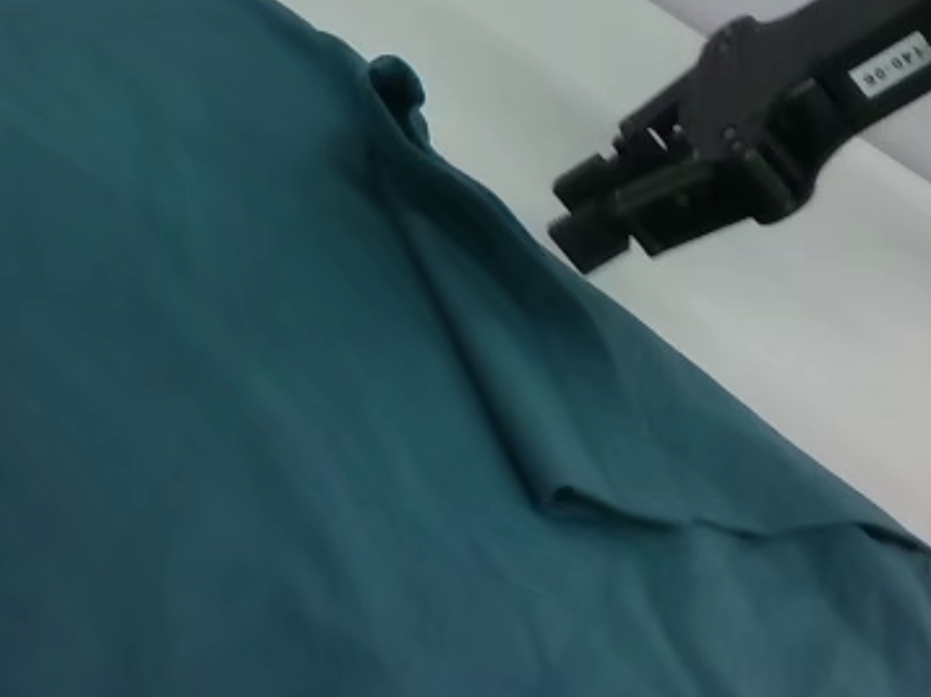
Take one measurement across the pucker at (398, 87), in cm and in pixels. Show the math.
Actual size ≈ 3.9 cm
Edges: (378, 55), (430, 137)
Apparent size = sqrt((430 - 378)^2 + (137 - 55)^2) = 97 px
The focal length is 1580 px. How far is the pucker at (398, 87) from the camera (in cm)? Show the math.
Depth = focal length * actual size / apparent size = 1580 * 3.9 / 97 = 63.5 cm
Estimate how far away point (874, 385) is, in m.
0.59
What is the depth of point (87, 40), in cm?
55.1
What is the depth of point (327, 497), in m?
0.40
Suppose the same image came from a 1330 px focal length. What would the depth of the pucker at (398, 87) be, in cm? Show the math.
Depth = focal length * actual size / apparent size = 1330 * 3.9 / 97 = 53.5 cm
